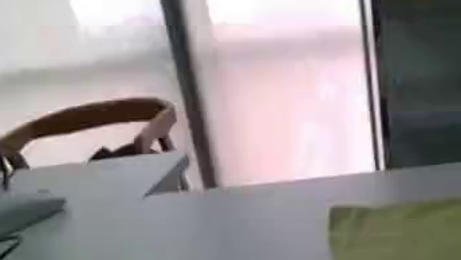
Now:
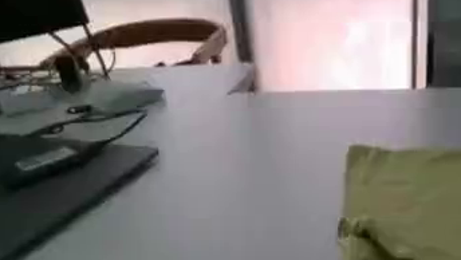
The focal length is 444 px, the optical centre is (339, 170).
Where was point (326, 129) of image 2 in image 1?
[251, 244]
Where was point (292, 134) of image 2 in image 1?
[208, 255]
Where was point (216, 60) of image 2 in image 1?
[163, 142]
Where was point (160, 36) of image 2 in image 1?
[104, 118]
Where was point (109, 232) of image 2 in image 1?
out of view
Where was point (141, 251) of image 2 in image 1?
out of view
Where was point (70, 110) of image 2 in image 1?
out of view
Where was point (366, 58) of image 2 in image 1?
[325, 124]
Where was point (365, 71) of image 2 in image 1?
[325, 137]
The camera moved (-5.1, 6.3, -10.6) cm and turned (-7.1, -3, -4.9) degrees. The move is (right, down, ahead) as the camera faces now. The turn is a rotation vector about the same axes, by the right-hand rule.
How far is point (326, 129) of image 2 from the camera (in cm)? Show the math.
Same point in image 1: (251, 244)
Lens distortion: small
Corrected for the turn = (251, 244) rotated by (7.1, 3, 4.9) degrees = (272, 181)
Disparity in x = 272 − 326 = -54 px
Pixels from centre = 272 − 339 = -67 px
Depth = (focal length × move right − pixels from centre × move ahead) / disparity = (444 × (-5.1) − (-67) × (-10.6)) / (-54) = (-2264.4 − 710.2) / (-54) = -2974.6 / (-54) = 55.1 cm
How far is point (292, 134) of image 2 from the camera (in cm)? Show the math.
Same point in image 1: (208, 255)
Lens distortion: small
Corrected for the turn = (208, 255) rotated by (7.1, 3, 4.9) degrees = (230, 188)
Disparity in x = 230 − 292 = -62 px
Pixels from centre = 230 − 339 = -109 px
Depth = (focal length × move right − pixels from centre × move ahead) / disparity = (444 × (-5.1) − (-109) × (-10.6)) / (-62) = (-2264.4 − 1155.4) / (-62) = -3419.8 / (-62) = 55.2 cm
